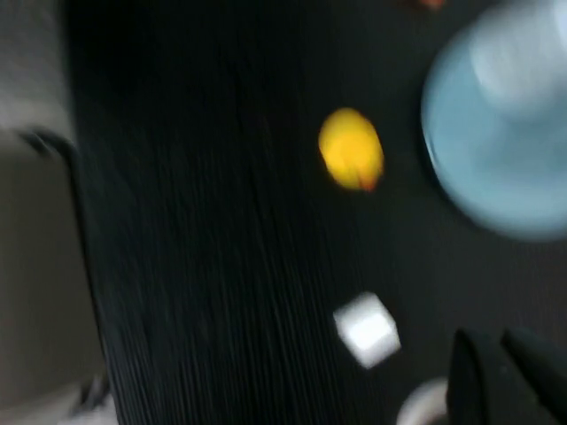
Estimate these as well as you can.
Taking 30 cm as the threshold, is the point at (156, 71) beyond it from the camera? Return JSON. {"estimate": true}
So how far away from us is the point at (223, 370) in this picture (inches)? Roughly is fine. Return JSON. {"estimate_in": 17}
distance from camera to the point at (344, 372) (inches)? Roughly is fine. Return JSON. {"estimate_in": 18}
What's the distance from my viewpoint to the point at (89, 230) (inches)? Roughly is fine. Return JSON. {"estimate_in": 17}
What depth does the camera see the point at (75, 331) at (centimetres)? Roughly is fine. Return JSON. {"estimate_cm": 97}
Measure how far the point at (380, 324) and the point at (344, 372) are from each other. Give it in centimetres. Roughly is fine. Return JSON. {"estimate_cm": 5}
